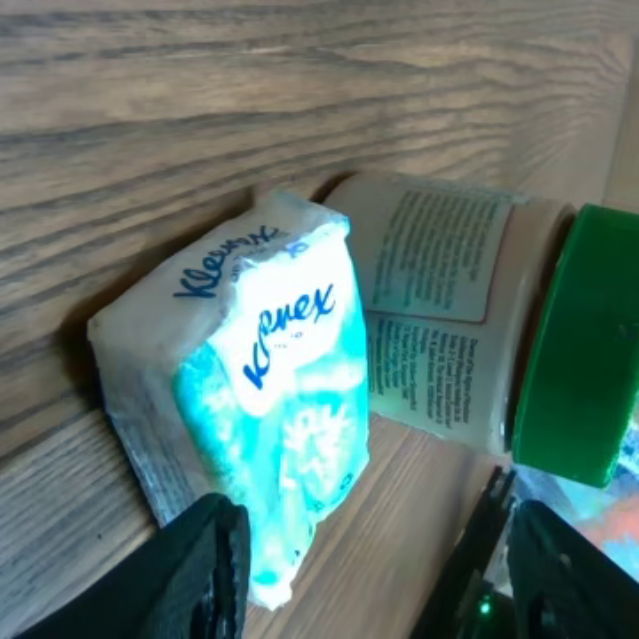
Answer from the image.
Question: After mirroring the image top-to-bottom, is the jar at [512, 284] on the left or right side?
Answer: Right

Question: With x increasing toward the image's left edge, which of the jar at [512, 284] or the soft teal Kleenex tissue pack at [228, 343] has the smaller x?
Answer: The jar

